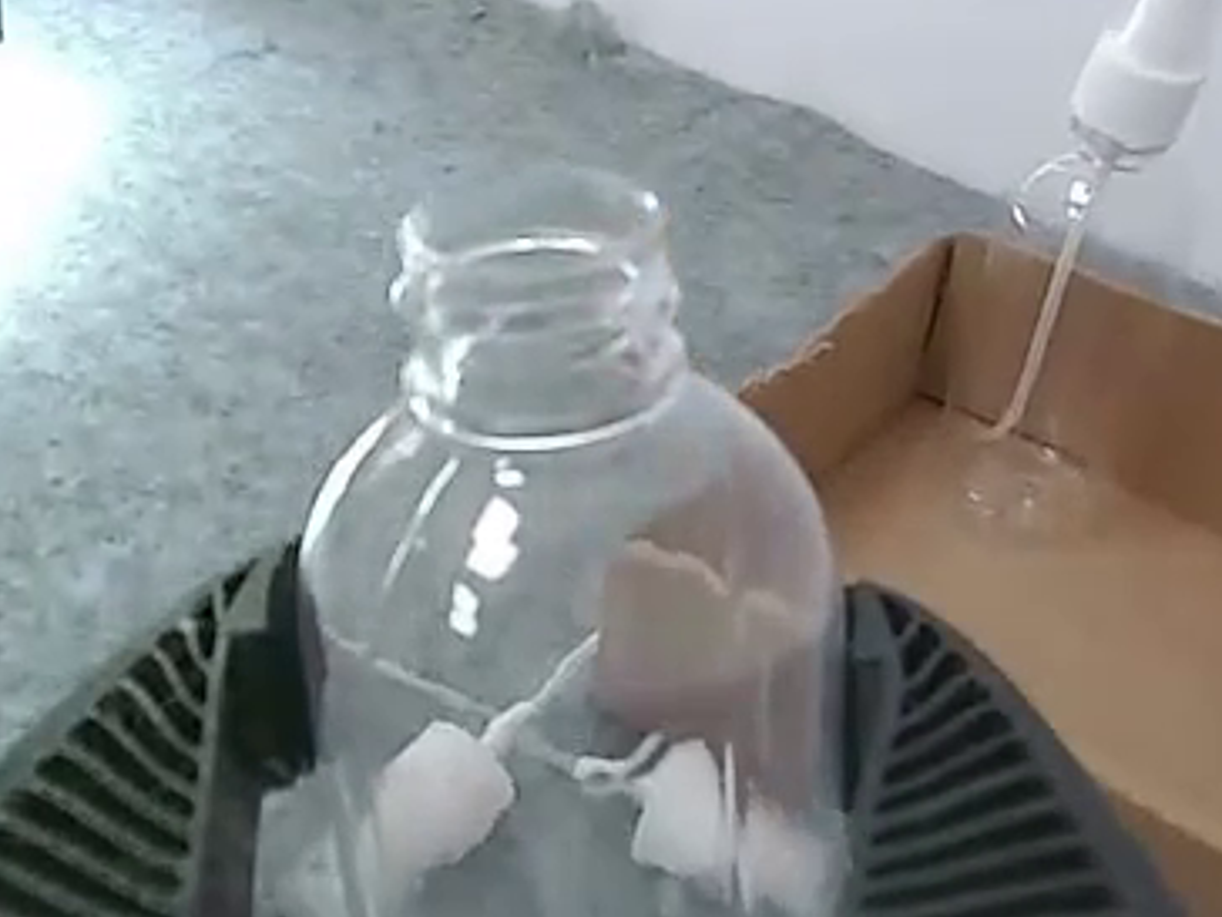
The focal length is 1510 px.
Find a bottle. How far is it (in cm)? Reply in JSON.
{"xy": [572, 582], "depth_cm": 11.0}
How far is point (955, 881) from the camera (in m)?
0.089
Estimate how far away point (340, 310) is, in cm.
44.5
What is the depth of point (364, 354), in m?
0.429
